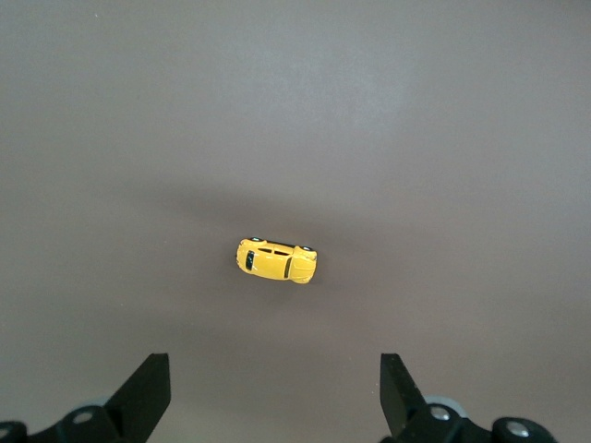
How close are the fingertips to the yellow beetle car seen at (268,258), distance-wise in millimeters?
About 291mm.
